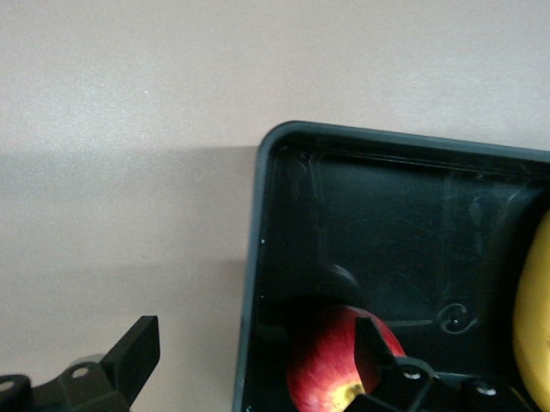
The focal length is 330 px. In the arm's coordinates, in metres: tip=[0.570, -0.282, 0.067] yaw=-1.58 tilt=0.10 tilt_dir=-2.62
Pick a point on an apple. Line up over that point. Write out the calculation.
Apple: at (322, 371)
Spot straight below the gripper: (257, 279)
Error right in the picture ≈ 0.034 m
Error up in the picture ≈ -0.028 m
Picture right, in the arm's axes = (cos(yaw), sin(yaw)) = (cos(-1.58), sin(-1.58)) = (-0.009, -1.000)
Picture up, in the arm's axes = (-sin(yaw), cos(yaw)) = (1.000, -0.009)
Move = error right × picture right + error up × picture up = 0.034 × (-0.009, -1.000) + (-0.028) × (1.000, -0.009) = (-0.028, -0.034) m
New position = tip + move = (0.570, -0.282) + (-0.028, -0.034) = (0.542, -0.316) m
Distance to move = √((-0.028)² + (-0.034)²) = 0.044 m
Lined up before moving (within 0.02 m)? 0.044 ≥ 0.02, so no
